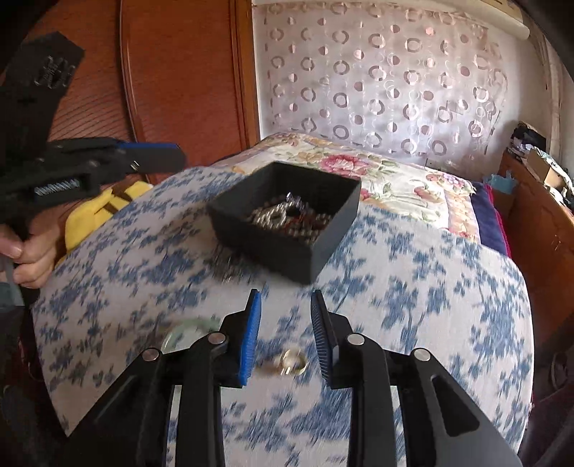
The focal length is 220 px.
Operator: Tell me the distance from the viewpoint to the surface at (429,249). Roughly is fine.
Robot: About 23cm
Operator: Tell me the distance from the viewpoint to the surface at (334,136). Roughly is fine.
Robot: About 194cm
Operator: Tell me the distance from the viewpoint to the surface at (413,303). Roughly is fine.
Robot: About 18cm
